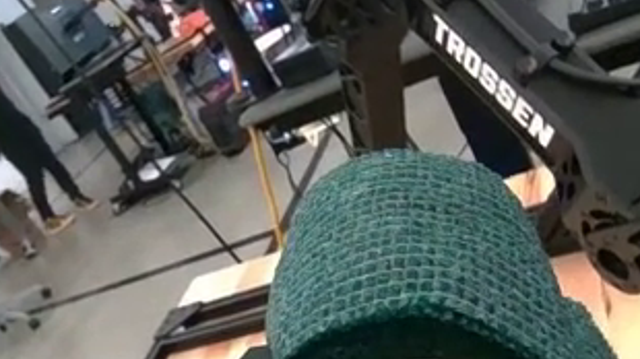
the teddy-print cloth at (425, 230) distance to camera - not found
nearer of the point at (48, 327) and the point at (151, 151) - the point at (48, 327)
Euclidean distance the roll at (411, 322) to the point at (242, 161) - 3.95 metres
